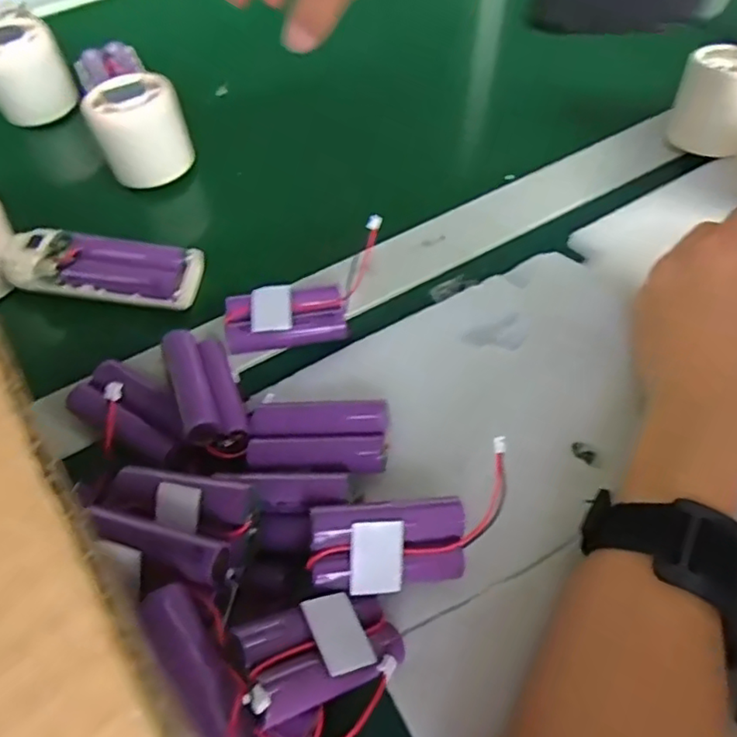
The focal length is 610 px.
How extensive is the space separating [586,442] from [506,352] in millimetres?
63

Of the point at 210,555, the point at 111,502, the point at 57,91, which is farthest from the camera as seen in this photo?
the point at 57,91

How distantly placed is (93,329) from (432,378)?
0.788 feet

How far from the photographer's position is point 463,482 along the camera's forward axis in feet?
0.946

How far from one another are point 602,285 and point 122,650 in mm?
329

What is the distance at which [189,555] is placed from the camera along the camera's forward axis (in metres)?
0.239

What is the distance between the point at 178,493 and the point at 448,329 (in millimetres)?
168

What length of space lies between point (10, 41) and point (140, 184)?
0.141 metres

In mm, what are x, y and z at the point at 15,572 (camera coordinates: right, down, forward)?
(-57, 33, 97)

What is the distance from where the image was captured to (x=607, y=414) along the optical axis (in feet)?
1.022

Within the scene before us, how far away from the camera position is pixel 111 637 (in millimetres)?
91

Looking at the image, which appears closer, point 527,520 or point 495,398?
point 527,520

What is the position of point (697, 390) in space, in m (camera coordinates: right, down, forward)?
(0.150, 0.010, 0.276)

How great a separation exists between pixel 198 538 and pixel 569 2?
11.38 inches

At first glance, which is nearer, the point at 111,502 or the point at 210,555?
the point at 210,555

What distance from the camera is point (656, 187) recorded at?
39.3cm

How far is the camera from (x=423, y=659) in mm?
252

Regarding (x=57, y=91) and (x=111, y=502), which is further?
(x=57, y=91)

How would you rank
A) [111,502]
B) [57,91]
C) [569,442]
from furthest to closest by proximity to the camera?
1. [57,91]
2. [569,442]
3. [111,502]

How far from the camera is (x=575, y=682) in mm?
245

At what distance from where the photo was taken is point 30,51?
43.1 centimetres

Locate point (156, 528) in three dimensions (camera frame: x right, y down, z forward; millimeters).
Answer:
(-87, 66, 250)

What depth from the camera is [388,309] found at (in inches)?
14.18
